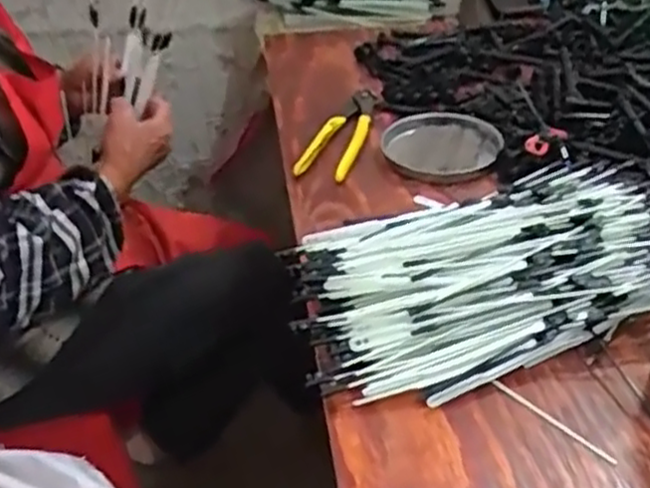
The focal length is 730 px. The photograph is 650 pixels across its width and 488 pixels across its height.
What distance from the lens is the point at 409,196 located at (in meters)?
0.763

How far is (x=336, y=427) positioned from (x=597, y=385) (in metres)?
0.198

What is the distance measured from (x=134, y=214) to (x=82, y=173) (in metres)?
0.229

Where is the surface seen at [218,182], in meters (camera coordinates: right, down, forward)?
(-0.233, -0.134, 1.615)

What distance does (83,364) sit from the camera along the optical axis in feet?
2.786

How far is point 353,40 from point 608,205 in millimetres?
634

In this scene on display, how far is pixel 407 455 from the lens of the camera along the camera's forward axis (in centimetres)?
49.1

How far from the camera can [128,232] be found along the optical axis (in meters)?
1.028

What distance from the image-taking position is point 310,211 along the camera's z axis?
2.503 feet

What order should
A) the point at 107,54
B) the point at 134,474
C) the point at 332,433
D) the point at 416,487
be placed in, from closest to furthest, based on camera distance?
1. the point at 416,487
2. the point at 332,433
3. the point at 107,54
4. the point at 134,474

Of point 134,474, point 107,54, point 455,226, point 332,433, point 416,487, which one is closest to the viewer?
point 416,487

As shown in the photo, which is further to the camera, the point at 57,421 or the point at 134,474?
the point at 134,474

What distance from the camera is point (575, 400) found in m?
0.536

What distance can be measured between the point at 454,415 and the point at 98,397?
0.518m

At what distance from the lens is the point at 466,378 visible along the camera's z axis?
1.769 ft

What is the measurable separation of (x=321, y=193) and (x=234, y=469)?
52.3 centimetres

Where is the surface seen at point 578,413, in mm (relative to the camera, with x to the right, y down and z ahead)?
(185, 124, 527)

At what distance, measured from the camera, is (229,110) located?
4.743ft

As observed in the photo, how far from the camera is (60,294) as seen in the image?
0.771 metres

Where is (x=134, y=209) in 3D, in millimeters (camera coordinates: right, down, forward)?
(-263, -48, 1027)

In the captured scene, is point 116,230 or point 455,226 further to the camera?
point 116,230

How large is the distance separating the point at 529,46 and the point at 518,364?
2.015 ft

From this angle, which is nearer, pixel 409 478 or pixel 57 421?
pixel 409 478
